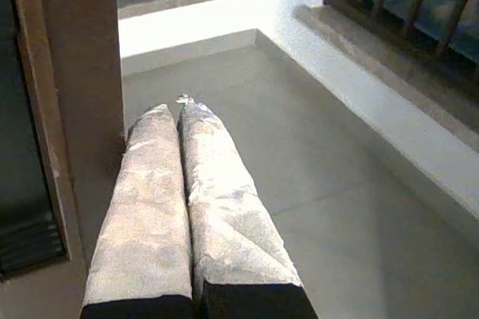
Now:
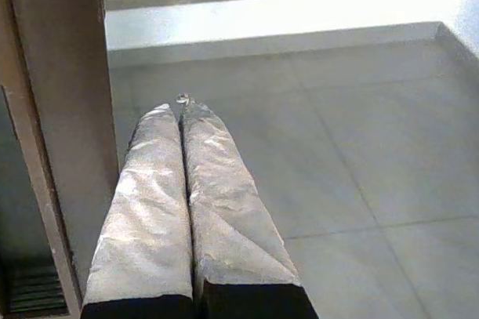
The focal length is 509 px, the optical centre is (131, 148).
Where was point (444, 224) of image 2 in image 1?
[279, 216]
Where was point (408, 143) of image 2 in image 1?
[241, 145]
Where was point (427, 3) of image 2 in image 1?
[240, 13]
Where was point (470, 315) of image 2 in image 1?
[312, 297]
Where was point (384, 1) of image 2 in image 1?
[202, 16]
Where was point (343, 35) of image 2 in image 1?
[173, 52]
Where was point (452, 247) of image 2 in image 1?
[289, 236]
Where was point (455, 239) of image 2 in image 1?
[290, 228]
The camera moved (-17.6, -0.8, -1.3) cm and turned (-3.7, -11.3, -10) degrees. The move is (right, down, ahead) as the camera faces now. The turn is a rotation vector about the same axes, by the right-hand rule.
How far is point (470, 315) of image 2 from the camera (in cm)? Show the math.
In image 1: (312, 297)
Lens distortion: too large to triangulate
Estimated depth ≈ 115.8 cm
